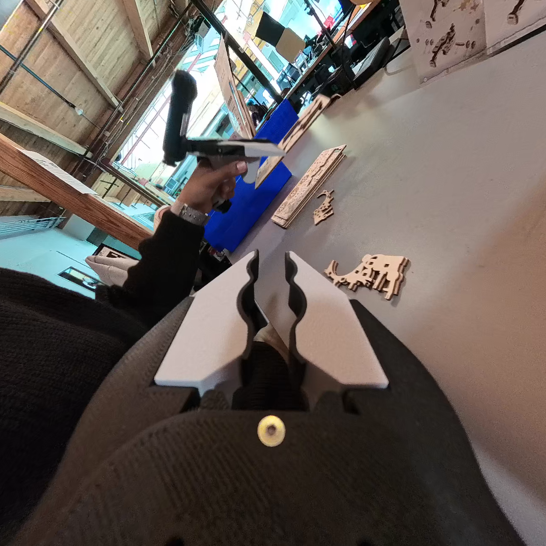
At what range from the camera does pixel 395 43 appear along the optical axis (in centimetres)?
55.2

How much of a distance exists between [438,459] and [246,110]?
140.7 centimetres

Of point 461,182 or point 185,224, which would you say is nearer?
point 461,182

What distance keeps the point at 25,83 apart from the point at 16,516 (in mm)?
5164

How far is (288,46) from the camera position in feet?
7.45

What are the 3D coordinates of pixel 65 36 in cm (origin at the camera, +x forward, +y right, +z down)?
(292.1, -264.2, -301.5)

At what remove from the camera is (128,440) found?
0.05 metres

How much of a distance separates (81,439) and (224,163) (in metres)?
0.39

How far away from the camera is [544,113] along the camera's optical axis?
0.17 meters

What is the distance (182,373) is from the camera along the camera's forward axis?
65 mm

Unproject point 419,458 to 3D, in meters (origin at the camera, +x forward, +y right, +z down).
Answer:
(0.046, 0.029, 0.037)

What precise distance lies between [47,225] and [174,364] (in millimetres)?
6717

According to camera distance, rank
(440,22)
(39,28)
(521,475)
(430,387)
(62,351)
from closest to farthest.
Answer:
(430,387)
(521,475)
(62,351)
(440,22)
(39,28)

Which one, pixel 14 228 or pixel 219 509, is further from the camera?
pixel 14 228

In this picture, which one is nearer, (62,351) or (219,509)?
(219,509)

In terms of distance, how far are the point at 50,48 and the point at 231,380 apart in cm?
528.9

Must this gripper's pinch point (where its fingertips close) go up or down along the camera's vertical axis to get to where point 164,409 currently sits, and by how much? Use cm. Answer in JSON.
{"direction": "down", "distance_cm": 4.8}

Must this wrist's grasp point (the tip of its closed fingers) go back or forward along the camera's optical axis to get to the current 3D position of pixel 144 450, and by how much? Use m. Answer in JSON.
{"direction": "back", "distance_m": 0.106}

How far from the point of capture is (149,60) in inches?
177.22

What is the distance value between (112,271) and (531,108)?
1.32 meters

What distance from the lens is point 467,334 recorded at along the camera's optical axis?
0.13 meters

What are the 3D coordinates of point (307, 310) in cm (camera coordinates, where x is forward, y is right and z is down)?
(8.8, 1.3, 1.4)

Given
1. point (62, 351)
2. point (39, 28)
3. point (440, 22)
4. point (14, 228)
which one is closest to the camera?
point (62, 351)

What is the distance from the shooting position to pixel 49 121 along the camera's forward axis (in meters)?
3.84

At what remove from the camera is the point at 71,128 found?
4366mm

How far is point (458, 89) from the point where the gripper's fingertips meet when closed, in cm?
30.9

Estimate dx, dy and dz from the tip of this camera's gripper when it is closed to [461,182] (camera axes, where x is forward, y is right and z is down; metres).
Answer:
(0.036, 0.155, -0.060)
